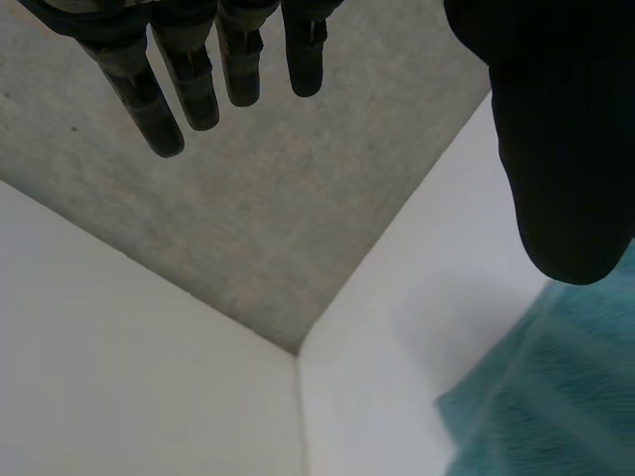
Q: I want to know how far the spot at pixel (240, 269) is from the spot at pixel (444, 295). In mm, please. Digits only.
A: 344
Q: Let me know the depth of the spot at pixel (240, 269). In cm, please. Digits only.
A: 63.6
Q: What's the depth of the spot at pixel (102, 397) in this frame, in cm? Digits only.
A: 36.2
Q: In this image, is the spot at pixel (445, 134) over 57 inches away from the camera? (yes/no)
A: No
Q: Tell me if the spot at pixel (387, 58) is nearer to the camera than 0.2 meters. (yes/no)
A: No
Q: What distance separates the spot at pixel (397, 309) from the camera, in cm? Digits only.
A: 47.0
